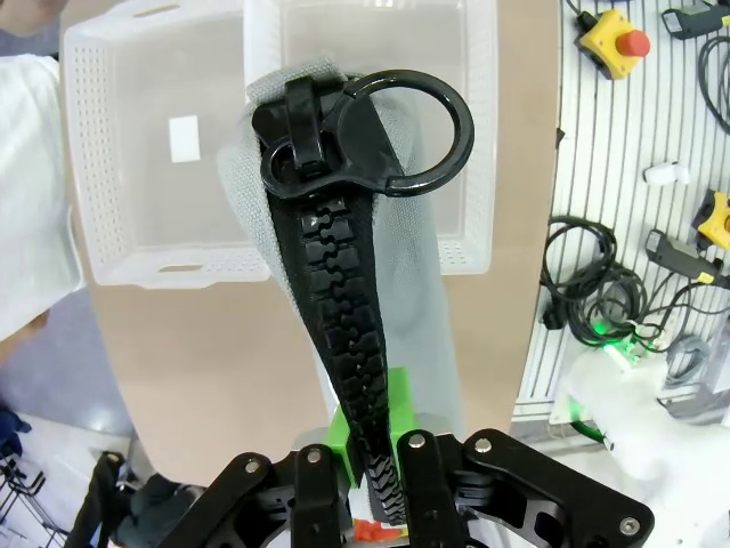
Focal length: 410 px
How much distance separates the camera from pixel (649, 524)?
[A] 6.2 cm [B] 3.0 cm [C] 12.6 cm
[A]
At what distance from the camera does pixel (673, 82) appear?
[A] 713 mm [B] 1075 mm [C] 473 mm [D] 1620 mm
[C]
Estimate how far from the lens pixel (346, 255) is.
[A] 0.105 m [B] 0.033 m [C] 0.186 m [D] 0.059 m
[A]
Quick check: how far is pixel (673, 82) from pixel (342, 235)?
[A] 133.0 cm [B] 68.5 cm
[B]
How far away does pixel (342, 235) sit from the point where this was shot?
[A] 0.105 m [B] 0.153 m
[A]
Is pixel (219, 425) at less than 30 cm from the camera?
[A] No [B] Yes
[A]
